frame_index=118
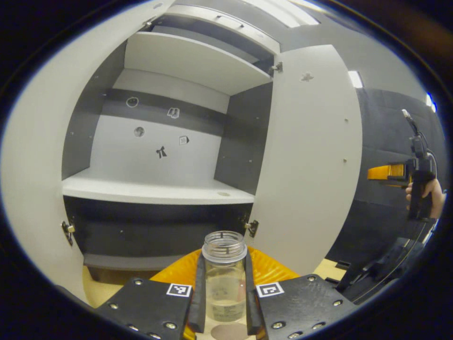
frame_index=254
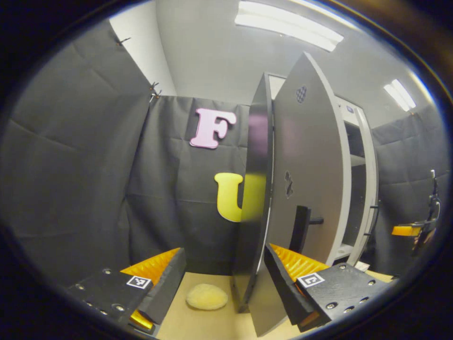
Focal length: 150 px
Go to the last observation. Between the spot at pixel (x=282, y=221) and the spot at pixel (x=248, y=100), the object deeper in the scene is the spot at pixel (x=248, y=100).
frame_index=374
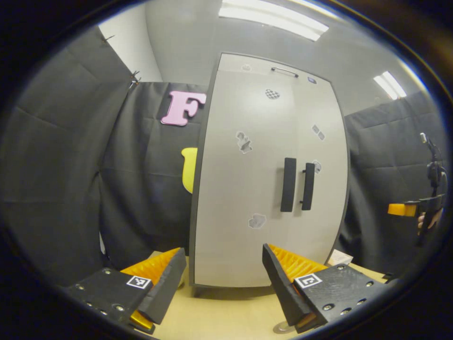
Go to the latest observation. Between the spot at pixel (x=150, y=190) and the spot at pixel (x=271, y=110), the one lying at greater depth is the spot at pixel (x=150, y=190).
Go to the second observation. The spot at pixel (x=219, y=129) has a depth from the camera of 95.6 cm.
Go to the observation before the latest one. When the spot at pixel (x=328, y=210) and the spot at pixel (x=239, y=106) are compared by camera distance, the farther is the spot at pixel (x=239, y=106).
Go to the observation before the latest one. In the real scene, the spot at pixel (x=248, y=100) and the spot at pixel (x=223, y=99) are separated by 43.9 cm, point to point.
